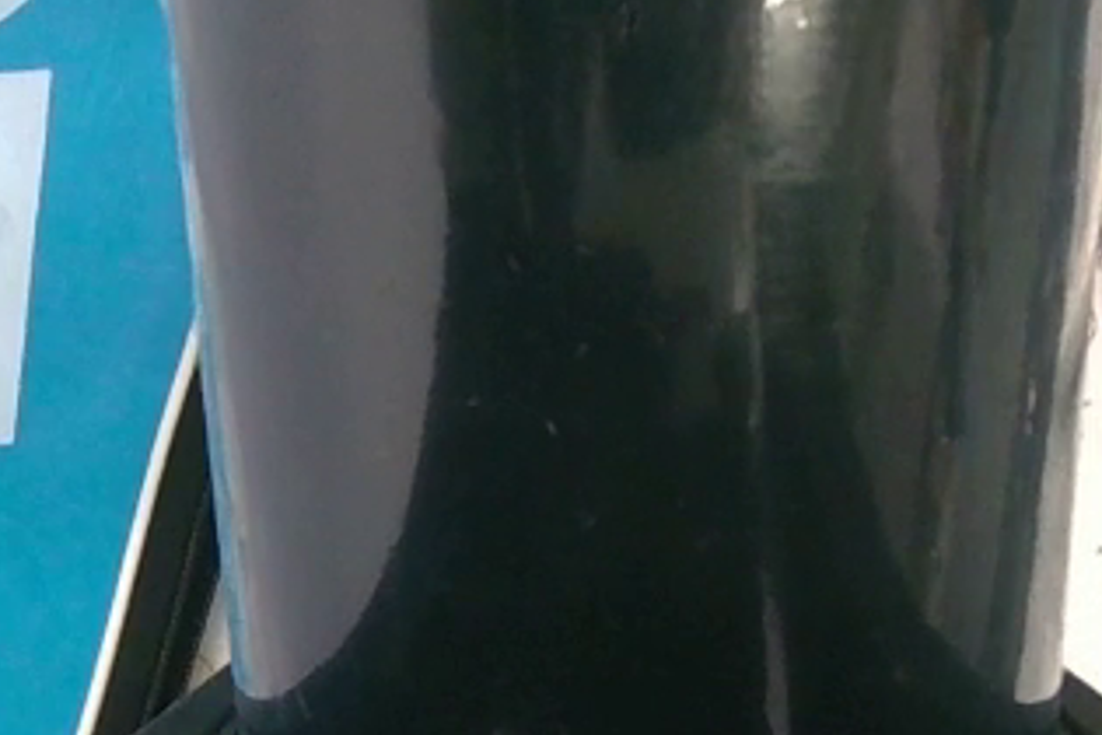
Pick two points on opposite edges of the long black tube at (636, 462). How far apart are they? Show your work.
Real size ≈ 5.7 cm
Endpoints: (218, 462), (1068, 462)
Apparent size = 1068 - 218 = 850 px
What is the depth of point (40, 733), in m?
0.30
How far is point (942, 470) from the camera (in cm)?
9.0
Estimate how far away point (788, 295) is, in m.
0.08
